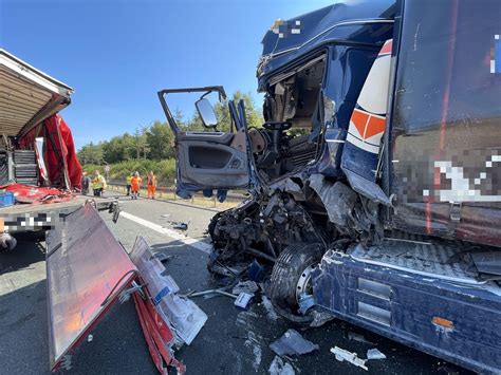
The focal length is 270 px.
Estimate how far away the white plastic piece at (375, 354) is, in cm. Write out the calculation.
Edge pixels: (366, 355), (385, 355)
True span ≈ 15.2 cm
Apparent span = 385 − 366 = 19 px
Distance from the camera = focal length × true span / apparent span = 270 × 15.2 / 19 = 216.0 cm
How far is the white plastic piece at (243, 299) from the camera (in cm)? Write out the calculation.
Edge pixels: (247, 292), (239, 307)
True span ≈ 18.6 cm
Apparent span = √((247 − 239)² + (307 − 292)²) = 17 px
Distance from the camera = focal length × true span / apparent span = 270 × 18.6 / 17 = 295.4 cm
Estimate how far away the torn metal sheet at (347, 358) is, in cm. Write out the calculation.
Edge pixels: (330, 351), (365, 363)
True span ≈ 29.2 cm
Apparent span = √((365 − 330)² + (363 − 351)²) = 37 px
Distance from the camera = focal length × true span / apparent span = 270 × 29.2 / 37 = 213.1 cm
